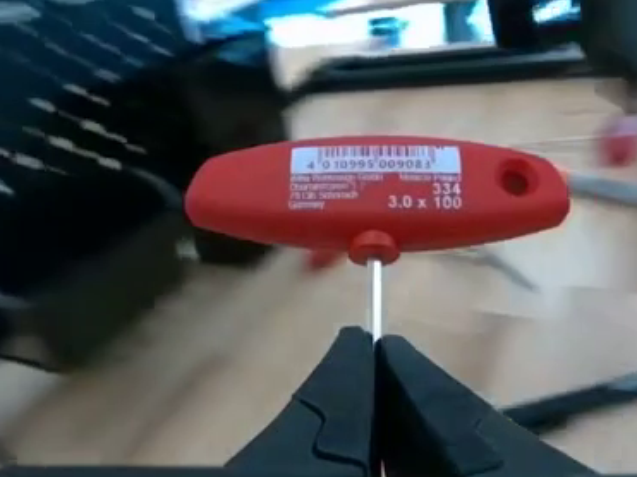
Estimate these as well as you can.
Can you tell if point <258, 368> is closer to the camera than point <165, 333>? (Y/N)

Y

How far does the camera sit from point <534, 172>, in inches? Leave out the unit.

4.5

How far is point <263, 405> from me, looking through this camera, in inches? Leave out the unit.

10.7

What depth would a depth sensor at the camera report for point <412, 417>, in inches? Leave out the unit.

2.9

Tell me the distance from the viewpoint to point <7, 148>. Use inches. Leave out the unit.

12.6

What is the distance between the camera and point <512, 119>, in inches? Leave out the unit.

20.1

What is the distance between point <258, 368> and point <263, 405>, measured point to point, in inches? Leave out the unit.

1.1

